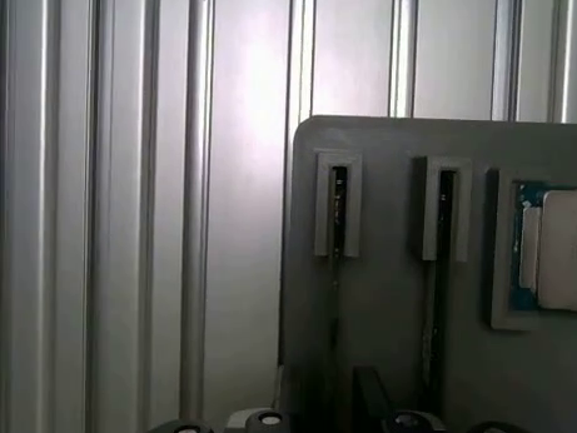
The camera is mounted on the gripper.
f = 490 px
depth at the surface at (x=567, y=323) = 18.3cm.
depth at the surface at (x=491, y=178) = 18.0cm.
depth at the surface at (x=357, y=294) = 18.5cm.
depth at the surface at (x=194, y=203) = 19.1cm.
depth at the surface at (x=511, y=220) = 17.3cm.
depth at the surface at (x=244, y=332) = 19.2cm.
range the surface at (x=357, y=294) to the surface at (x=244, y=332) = 4.6cm.
